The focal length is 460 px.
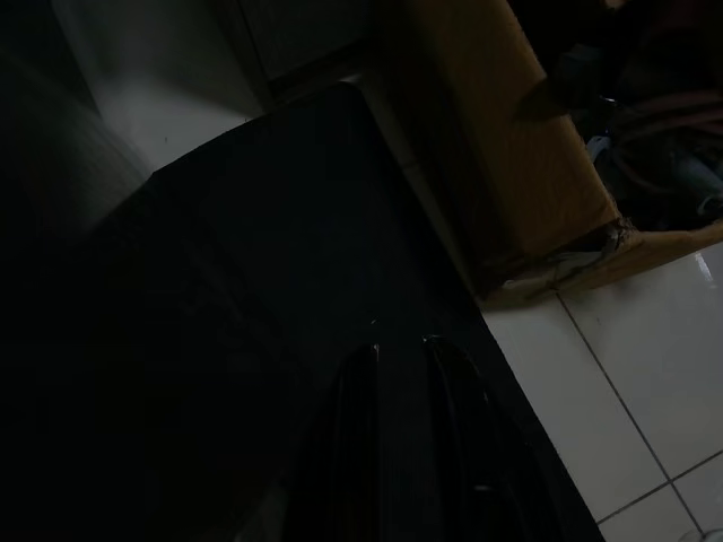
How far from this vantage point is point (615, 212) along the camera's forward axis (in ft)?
0.740

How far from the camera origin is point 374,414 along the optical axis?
8.2 centimetres

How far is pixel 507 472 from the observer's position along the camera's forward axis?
0.219ft
